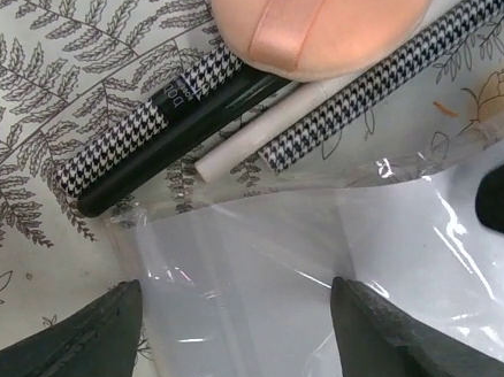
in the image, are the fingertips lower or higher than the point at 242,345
higher
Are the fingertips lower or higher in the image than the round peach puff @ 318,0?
lower
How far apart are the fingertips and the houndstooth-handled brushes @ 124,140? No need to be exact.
6 centimetres
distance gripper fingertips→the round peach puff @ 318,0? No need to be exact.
8 centimetres
